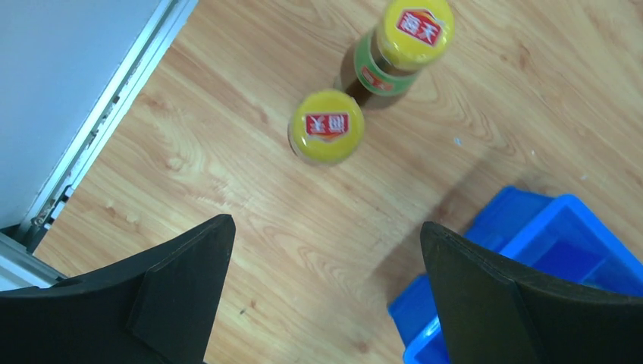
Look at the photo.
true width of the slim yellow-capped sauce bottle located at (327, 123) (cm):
3.1
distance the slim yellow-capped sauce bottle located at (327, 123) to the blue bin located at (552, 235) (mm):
328
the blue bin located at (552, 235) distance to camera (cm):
34.9
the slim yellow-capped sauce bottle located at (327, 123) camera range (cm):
14.3
